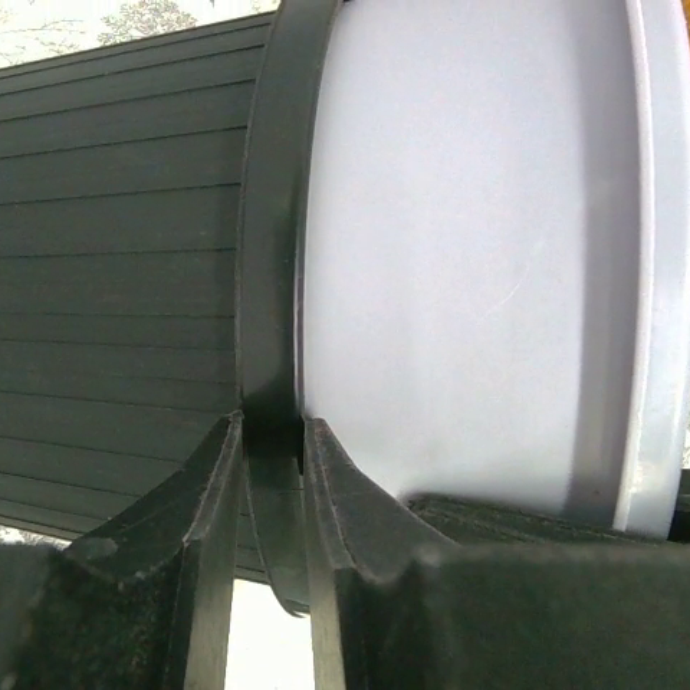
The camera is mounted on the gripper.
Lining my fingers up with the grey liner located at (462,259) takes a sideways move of 0.041 m right.
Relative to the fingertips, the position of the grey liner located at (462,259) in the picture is higher.
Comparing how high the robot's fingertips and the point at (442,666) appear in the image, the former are higher.
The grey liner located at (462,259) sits 0.134 m from the camera.
